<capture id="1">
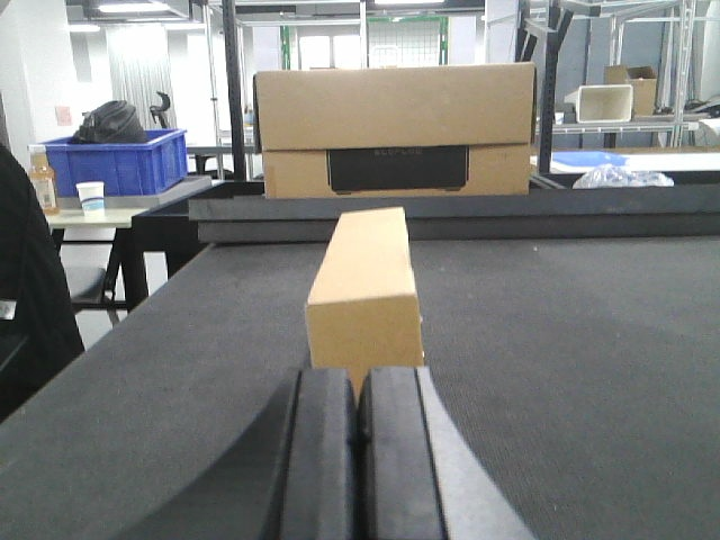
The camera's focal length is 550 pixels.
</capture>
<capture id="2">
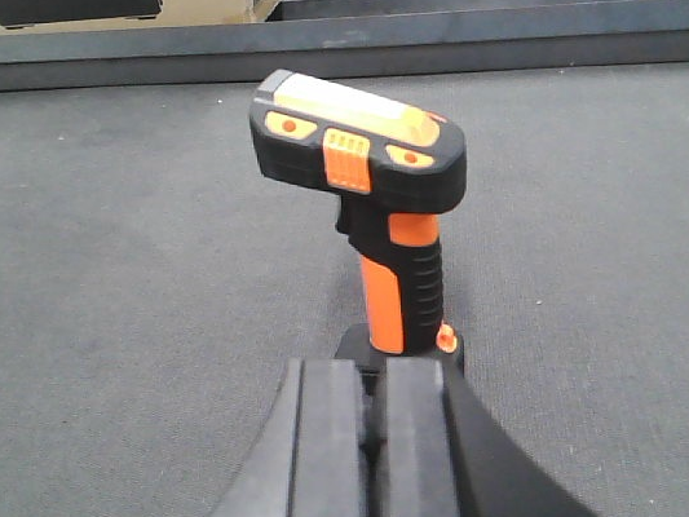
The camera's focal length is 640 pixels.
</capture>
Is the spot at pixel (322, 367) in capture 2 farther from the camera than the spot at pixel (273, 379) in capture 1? no
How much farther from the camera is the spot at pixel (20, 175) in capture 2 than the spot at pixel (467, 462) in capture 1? 24.2 in
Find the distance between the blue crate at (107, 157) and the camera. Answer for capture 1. 60.4 in
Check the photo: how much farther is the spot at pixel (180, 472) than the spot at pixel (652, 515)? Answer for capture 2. 2.1 in
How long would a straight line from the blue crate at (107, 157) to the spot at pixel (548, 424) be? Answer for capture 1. 56.5 in
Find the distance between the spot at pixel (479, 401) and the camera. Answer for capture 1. 17.7 in
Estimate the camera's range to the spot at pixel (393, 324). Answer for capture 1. 10.2 in
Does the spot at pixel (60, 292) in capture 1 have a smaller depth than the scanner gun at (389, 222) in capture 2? no
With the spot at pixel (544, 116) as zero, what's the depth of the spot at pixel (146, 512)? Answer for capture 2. -13.3 in
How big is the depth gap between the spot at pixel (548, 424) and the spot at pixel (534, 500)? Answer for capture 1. 3.0 in
